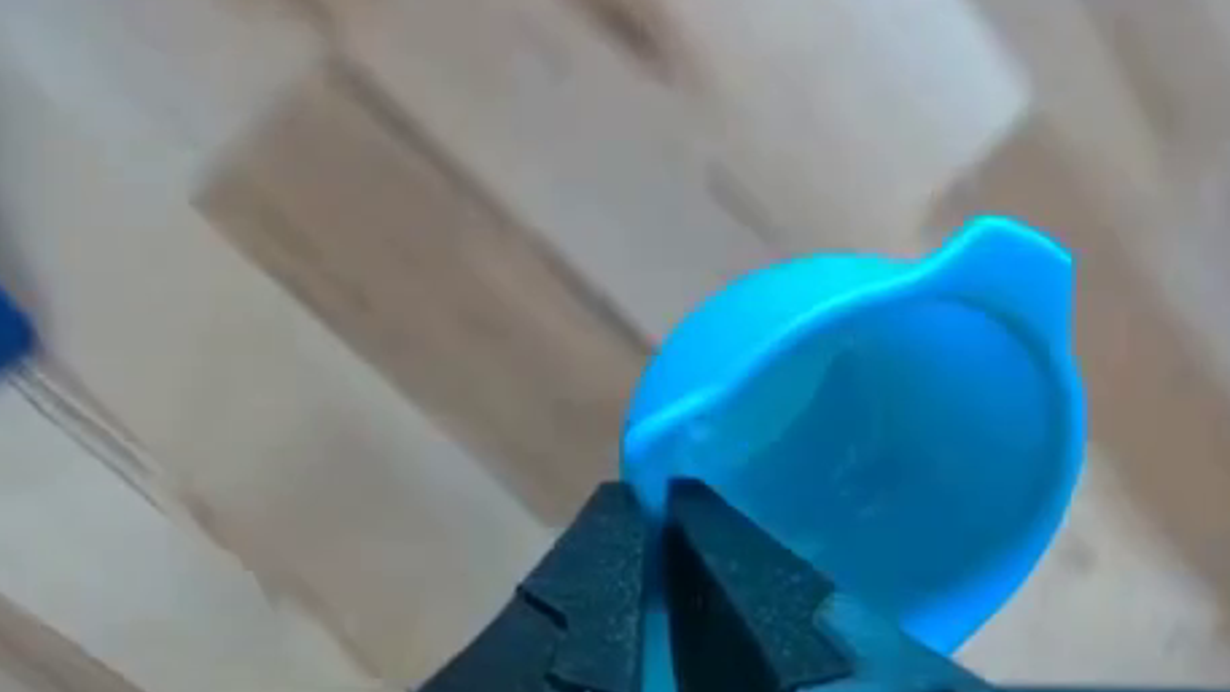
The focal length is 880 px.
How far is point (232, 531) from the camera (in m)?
0.181
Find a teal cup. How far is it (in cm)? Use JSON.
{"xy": [878, 459], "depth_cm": 12.8}
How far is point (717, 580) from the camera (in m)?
0.077
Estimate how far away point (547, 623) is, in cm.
6.8
